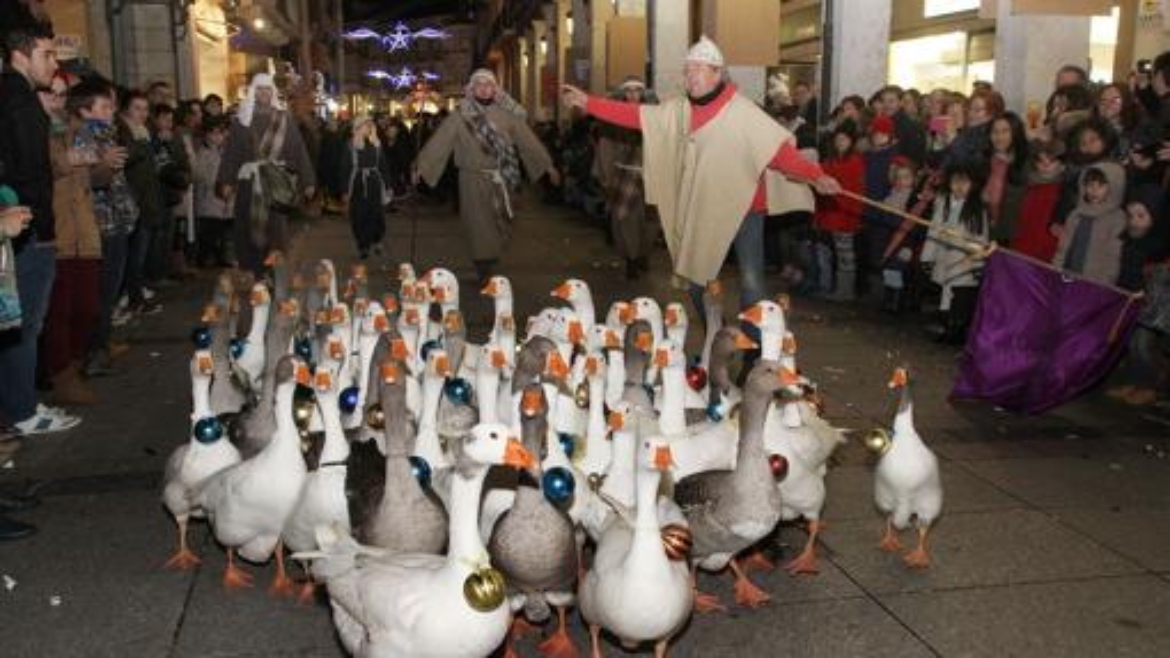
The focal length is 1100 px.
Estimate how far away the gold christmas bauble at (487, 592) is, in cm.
355.5
